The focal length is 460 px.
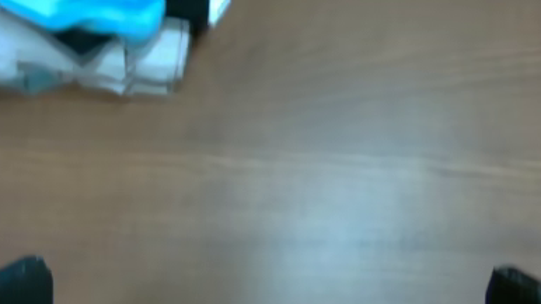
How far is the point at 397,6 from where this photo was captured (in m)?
0.458

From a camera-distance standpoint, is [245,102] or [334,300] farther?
[245,102]

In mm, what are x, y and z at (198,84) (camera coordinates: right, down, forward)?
(-68, -64, 428)

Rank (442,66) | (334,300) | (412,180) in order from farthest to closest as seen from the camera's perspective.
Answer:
(442,66) > (412,180) > (334,300)

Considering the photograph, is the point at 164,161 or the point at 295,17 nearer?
the point at 164,161

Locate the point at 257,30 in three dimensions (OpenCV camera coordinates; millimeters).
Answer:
(-13, -121, 447)

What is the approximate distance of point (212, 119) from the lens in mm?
418

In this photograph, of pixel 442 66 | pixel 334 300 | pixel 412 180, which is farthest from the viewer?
pixel 442 66

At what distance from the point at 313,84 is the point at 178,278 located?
0.209m

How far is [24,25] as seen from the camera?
34.9 cm

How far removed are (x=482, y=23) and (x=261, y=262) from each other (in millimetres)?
324

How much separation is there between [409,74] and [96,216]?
314 mm

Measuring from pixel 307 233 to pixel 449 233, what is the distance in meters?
0.121

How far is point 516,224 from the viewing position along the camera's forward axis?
396mm

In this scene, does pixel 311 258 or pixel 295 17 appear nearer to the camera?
pixel 311 258

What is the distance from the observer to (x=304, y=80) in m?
0.432

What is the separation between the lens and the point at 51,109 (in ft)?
1.372

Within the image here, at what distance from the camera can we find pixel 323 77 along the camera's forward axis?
1.420 ft

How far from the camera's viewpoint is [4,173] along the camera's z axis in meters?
0.401

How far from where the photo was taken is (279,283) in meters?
0.379

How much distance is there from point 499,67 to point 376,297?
0.252 m

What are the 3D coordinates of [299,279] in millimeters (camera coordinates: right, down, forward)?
(23, 104, 380)

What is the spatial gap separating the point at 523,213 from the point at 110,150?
1.211ft
